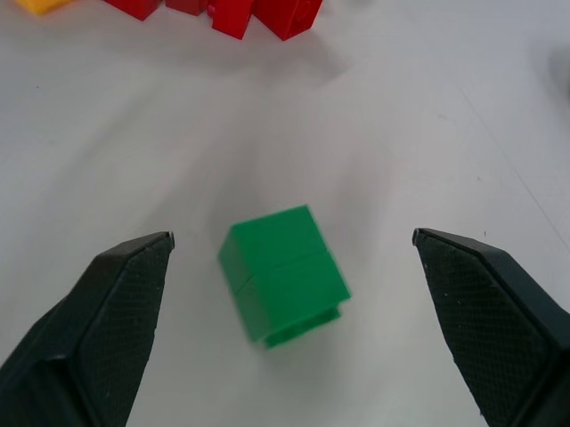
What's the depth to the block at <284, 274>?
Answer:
12.1 centimetres
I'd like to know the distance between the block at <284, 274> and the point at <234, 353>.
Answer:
3.7 centimetres
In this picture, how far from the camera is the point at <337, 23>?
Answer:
24.1 centimetres
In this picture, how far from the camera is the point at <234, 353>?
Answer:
13.0 centimetres
